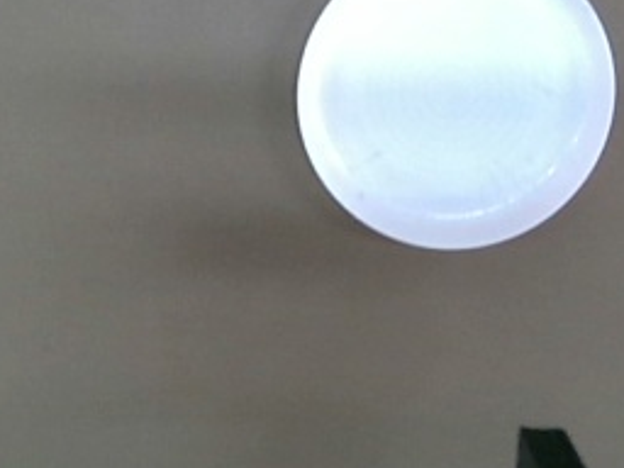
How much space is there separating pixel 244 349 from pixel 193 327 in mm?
35

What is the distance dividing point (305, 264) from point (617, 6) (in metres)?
0.245

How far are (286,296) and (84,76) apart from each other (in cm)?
18.4

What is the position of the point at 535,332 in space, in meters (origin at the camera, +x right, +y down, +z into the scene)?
(0.142, 0.061, 0.613)

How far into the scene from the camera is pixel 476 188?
0.575 m

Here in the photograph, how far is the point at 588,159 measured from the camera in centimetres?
55.9

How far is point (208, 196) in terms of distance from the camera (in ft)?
1.912

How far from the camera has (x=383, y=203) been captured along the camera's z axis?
575 mm

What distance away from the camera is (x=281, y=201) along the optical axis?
1.915ft

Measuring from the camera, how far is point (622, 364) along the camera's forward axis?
24.40 inches

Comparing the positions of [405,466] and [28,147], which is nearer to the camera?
[28,147]

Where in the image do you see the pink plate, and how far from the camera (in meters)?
(457,93), 0.556 meters

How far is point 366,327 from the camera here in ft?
2.005

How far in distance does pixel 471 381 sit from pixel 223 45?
26.7 centimetres

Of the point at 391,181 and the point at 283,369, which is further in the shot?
the point at 283,369

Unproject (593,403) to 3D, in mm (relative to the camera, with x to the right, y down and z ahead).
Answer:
(182, 108, 629)

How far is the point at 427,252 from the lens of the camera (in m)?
0.595
